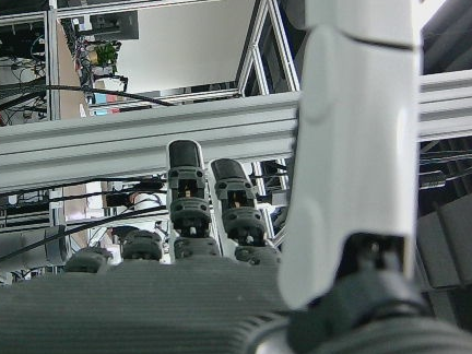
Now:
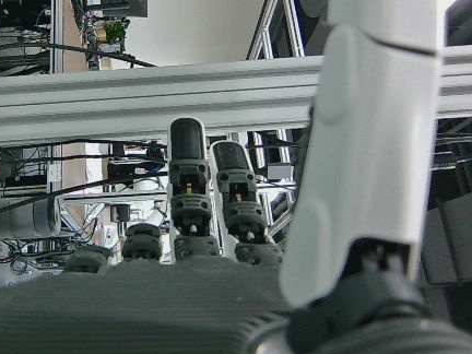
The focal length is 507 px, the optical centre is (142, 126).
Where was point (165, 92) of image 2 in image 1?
[167, 131]
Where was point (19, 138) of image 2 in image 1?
[33, 182]
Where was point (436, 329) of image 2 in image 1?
on the gripper
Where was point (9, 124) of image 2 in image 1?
[23, 169]
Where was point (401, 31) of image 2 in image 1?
moved
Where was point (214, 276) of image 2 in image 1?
on the gripper
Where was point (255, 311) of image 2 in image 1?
on the gripper
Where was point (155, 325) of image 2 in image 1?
on the gripper
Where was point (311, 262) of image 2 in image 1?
on the gripper
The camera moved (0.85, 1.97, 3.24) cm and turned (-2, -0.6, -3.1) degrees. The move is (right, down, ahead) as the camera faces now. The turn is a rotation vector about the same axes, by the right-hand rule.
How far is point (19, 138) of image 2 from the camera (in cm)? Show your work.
Same point in image 1: (33, 182)
Lens distortion: small
Corrected for the turn = (33, 182) rotated by (2, 0.6, 3.1) degrees = (36, 158)
Parallax in y = 158 - 138 = 20 px
Pixels from centre = 158 - 126 = 32 px
Depth = (focal length * move down - pixels from centre * move ahead) / parallax = (507 * 1.97 - 32 * 3.24) / 20 = (998.79 - 103.68) / 20 = 895.11 / 20 = 44.8 cm
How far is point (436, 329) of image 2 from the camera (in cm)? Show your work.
Same point in image 1: it moves with the camera, so can't triangulate
Depth ≈ 6.1 cm
